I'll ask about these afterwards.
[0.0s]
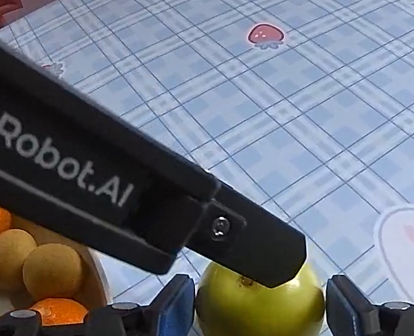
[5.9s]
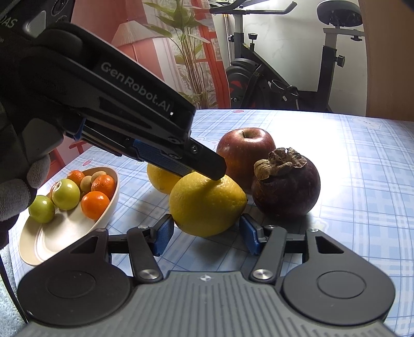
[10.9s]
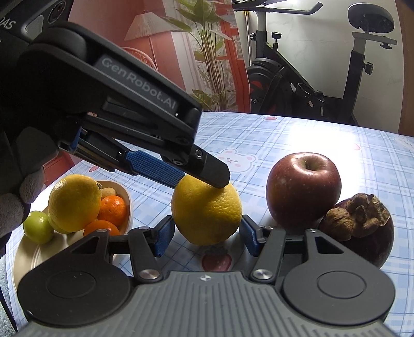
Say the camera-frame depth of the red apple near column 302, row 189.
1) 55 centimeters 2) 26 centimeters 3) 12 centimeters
3
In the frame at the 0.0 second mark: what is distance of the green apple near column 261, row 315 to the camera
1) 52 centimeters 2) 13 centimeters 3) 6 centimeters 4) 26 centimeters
2
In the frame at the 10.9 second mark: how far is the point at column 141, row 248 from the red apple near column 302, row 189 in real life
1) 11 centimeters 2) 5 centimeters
1
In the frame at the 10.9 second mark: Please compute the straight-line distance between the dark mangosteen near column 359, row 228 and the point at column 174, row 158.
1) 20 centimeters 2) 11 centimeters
2
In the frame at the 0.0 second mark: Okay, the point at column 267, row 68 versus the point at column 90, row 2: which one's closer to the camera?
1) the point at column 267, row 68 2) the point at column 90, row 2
1
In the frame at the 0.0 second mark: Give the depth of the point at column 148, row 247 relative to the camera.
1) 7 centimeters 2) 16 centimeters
1
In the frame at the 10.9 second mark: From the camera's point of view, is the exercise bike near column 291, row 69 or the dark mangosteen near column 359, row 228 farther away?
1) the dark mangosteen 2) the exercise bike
2
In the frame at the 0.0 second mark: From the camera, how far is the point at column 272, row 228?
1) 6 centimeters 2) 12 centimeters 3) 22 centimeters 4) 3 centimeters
2
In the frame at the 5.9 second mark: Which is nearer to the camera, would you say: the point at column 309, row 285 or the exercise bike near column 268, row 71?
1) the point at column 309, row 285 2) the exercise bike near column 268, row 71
1
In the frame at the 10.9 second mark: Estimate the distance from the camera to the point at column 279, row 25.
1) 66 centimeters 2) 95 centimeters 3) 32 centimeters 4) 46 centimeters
2
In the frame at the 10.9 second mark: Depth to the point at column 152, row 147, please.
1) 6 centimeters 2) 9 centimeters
2
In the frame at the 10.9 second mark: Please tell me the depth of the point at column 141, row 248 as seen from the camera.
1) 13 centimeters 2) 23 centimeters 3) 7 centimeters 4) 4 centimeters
3
